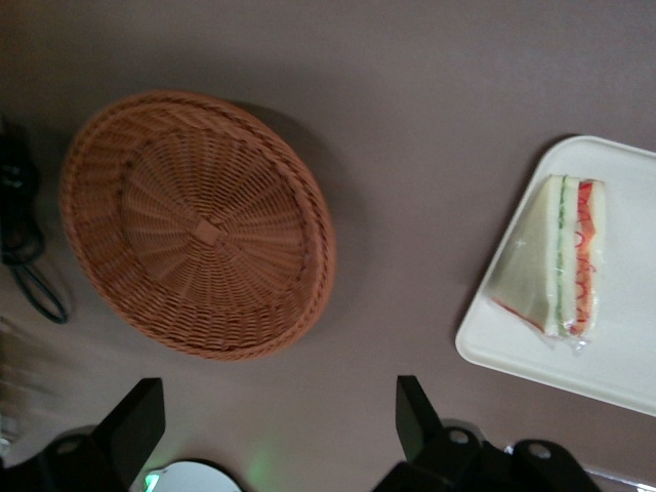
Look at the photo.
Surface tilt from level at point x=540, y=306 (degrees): 76
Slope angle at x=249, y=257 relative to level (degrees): 3
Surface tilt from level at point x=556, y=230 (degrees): 54
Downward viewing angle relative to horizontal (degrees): 63
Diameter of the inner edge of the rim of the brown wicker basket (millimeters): 274
